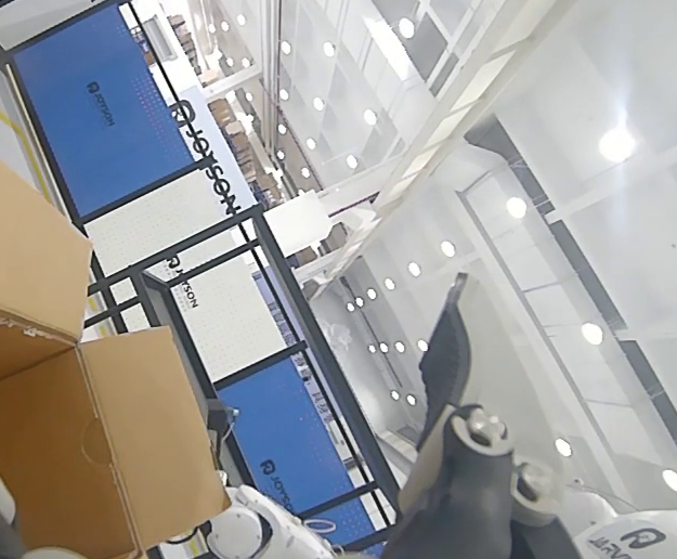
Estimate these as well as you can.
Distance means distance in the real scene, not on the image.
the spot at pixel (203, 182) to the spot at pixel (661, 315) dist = 4.44 metres
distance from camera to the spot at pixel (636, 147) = 5.08 metres
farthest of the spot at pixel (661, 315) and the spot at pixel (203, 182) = The spot at pixel (661, 315)
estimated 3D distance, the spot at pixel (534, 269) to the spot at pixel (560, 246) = 0.34 metres
